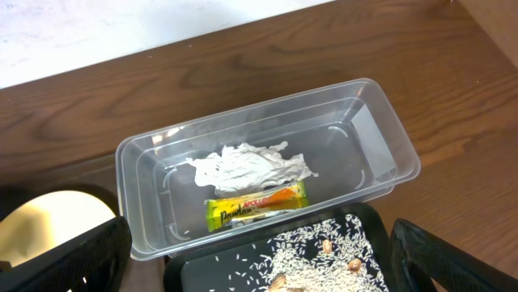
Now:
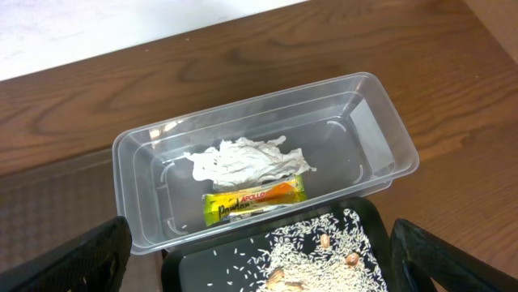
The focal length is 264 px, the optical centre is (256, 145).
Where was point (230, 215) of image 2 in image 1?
[232, 220]
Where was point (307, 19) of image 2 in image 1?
[309, 26]
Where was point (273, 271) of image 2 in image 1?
[276, 277]
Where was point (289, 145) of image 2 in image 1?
[291, 151]
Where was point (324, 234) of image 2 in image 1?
[327, 239]
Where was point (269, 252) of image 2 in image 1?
[272, 258]
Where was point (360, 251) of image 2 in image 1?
[362, 256]
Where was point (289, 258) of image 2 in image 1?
[291, 264]
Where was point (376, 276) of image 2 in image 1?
[379, 283]
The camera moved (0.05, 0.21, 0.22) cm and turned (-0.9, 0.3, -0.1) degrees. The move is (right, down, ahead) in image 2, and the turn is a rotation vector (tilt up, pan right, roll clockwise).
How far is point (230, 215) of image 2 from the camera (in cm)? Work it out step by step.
In image 1: (232, 220)
Lens distortion: small
With the camera's turn undone = (232, 220) rotated by (0.9, -0.3, 0.1) degrees = (231, 216)
Parallax in x = 231 - 230 = 1 px, too small to triangulate
Depth ~ 32.8 cm
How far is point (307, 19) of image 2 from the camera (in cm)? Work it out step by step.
In image 1: (309, 26)
Lens distortion: small
With the camera's turn undone = (309, 26) rotated by (0.9, -0.3, 0.1) degrees = (308, 21)
Parallax in y = 21 - 19 = 2 px, too small to triangulate
Depth ~ 49.4 cm
